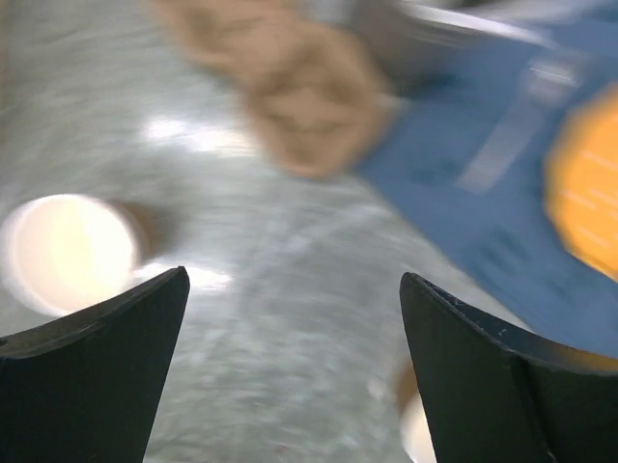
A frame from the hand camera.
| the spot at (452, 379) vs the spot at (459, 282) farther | spot at (459, 282) |
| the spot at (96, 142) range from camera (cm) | 35.3 |
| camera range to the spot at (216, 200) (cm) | 37.0 |
